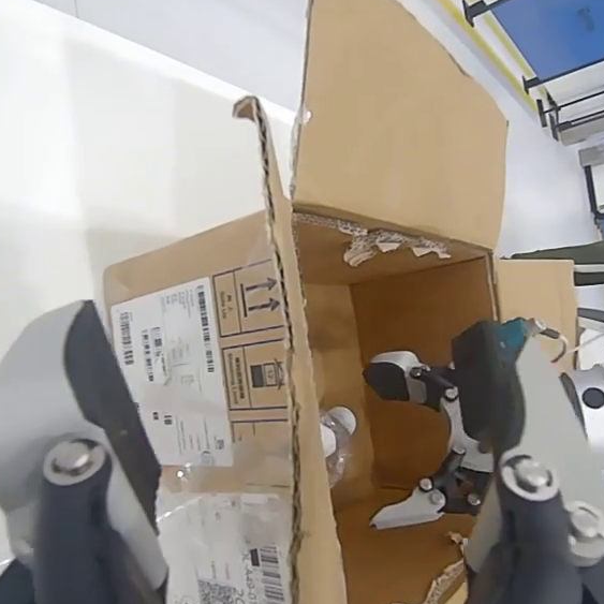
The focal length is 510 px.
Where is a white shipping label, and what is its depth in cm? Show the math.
Location: (164, 335)
Endpoints: (159, 292), (187, 464)
Span in pixels = sqrt((187 - 159)**2 + (464 - 292)**2) = 174 px
Physical span ~ 9.8 cm
Depth = focal length * physical span / span in pixels = 510 * 9.8 / 174 = 28.7 cm
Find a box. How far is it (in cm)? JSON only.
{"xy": [245, 327], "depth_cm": 24.4}
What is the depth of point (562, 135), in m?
4.43
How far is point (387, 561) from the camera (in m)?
0.37
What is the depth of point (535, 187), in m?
3.79
